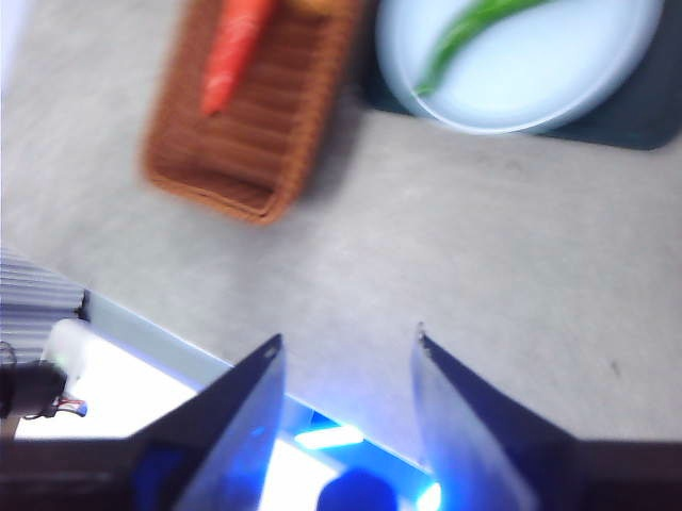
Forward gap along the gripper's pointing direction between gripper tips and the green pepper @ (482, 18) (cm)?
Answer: 32.2 cm
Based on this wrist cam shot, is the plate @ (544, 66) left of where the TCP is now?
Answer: No
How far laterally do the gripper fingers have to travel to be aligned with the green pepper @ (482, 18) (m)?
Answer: 0.105 m to the right
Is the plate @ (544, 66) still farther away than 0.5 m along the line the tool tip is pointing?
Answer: No
